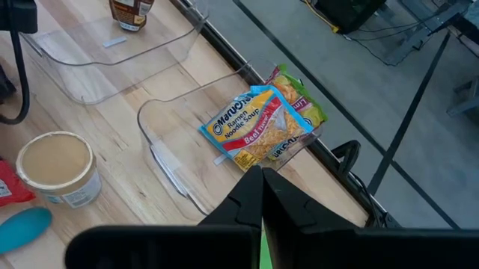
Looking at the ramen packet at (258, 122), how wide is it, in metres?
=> 0.131
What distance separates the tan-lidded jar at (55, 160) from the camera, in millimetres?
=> 227
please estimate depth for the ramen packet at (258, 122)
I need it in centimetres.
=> 36.8
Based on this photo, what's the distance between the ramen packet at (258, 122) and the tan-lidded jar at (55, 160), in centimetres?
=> 25.0
